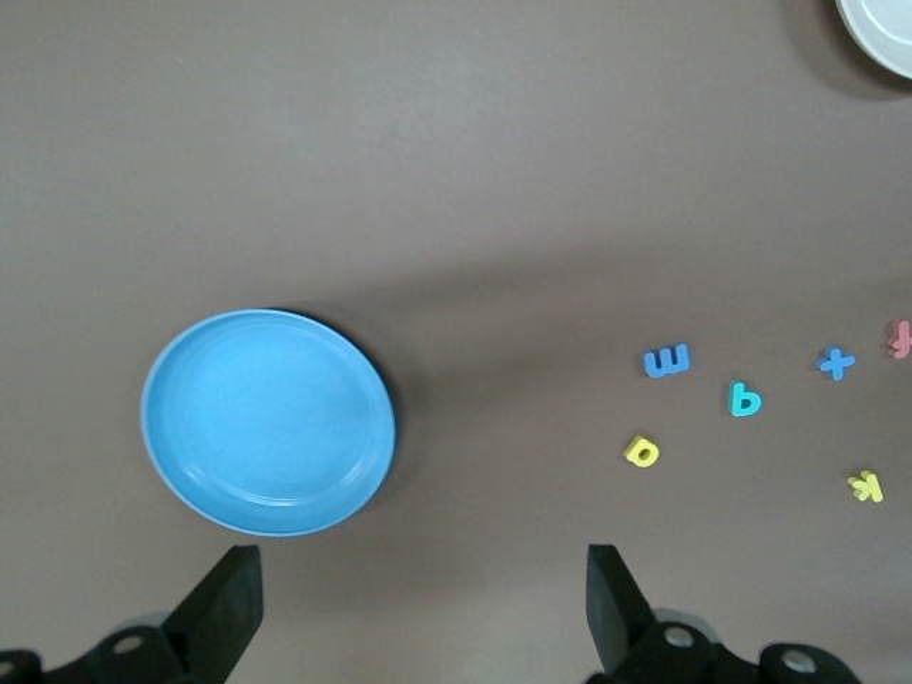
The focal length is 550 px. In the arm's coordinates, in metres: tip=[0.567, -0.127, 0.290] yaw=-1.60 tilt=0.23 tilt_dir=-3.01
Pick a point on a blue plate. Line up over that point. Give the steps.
Blue plate: at (267, 416)
Where the gripper would land: (432, 313)
Gap right in the picture: about -0.140 m
Gap up in the picture: about -0.081 m
Picture right, in the arm's axes = (cos(yaw), sin(yaw)) = (cos(-1.60), sin(-1.60)) = (-0.029, -1.000)
Picture up, in the arm's axes = (-sin(yaw), cos(yaw)) = (1.000, -0.029)
Move = gap right * picture right + gap up * picture up = -0.140 * (-0.029, -1.000) + (-0.081) * (1.000, -0.029) = (-0.077, 0.142) m
New position = tip + move = (0.567, -0.127) + (-0.077, 0.142) = (0.490, 0.015) m
Length of the move = sqrt((-0.077)^2 + 0.142^2) = 0.162 m
Lined up before moving (within 0.02 m)? 0.162 >= 0.02, so no
